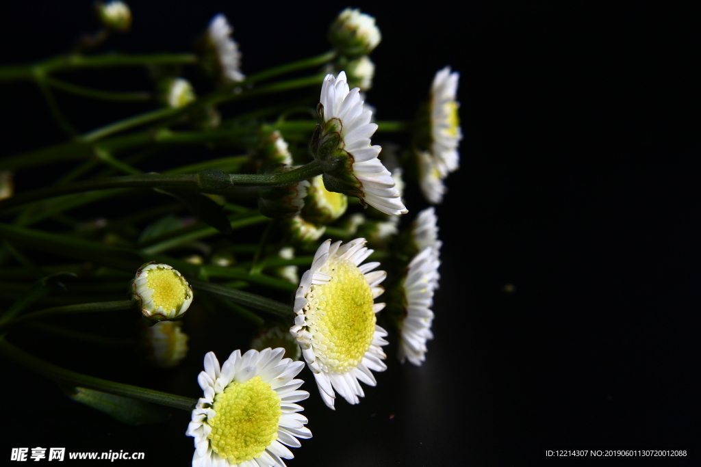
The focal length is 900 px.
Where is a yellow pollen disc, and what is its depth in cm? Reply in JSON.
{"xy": [341, 317], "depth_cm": 13.9}
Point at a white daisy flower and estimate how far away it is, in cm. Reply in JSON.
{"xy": [340, 319], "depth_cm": 13.9}
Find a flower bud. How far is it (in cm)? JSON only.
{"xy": [161, 292], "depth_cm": 12.9}
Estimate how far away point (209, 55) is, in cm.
20.5
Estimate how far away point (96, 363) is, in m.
0.168
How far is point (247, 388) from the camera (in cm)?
13.2
